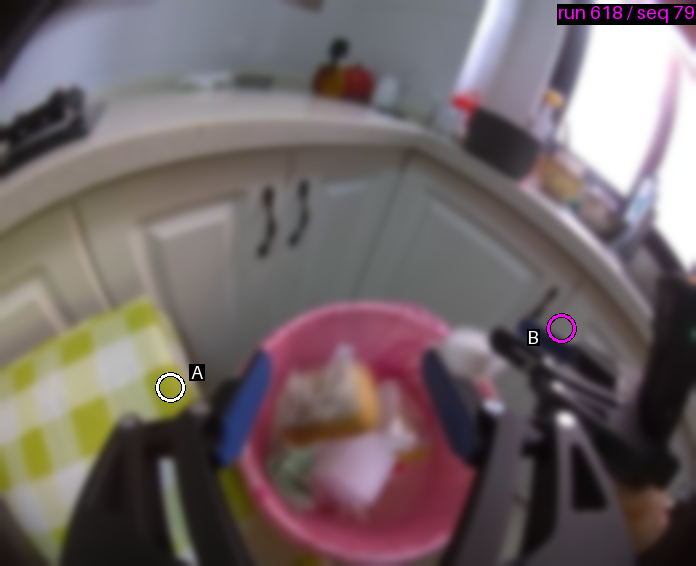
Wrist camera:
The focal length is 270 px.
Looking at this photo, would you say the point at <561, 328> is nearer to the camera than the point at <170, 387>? no
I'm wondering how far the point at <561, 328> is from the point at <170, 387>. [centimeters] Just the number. 64.7
